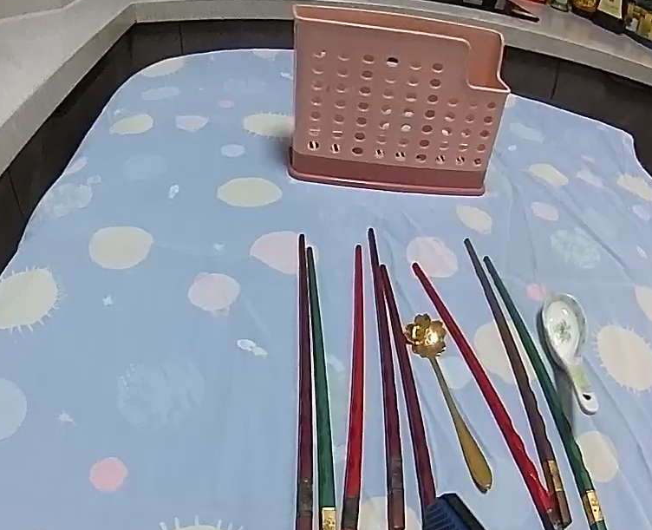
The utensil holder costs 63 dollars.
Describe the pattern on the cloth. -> Scattered pale yellow, pink and white spots
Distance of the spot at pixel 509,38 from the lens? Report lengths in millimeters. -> 899
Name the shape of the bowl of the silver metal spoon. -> Flower-shaped, but the metal spoon is gold.
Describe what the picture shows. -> Several colored chopsticks, a gold spoon and a white spoon lie on a blue patterned cloth in front of a pink perforated holder.
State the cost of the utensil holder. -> The utensil holder costs 63 dollars.
